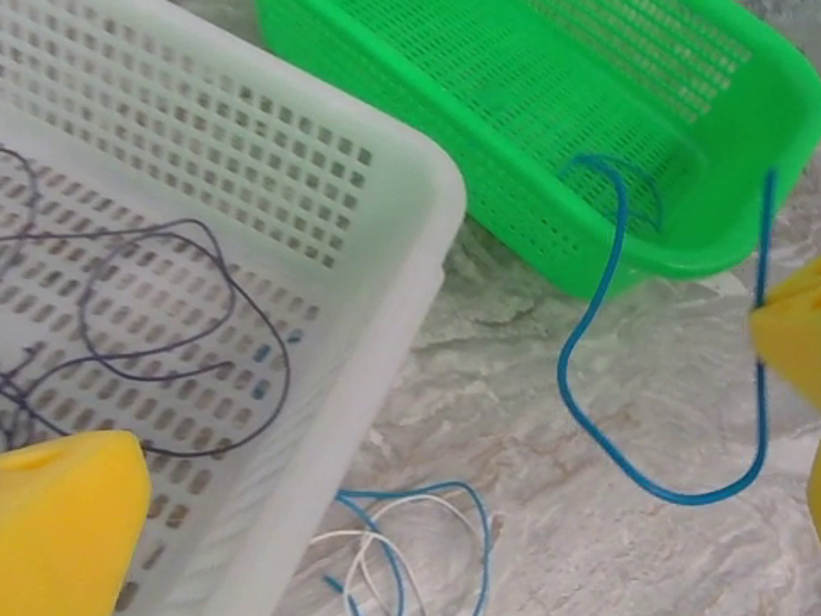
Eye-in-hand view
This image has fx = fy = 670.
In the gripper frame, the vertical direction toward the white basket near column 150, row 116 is down.
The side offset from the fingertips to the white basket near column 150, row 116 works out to 162mm to the left.
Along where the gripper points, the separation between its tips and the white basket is 249mm.
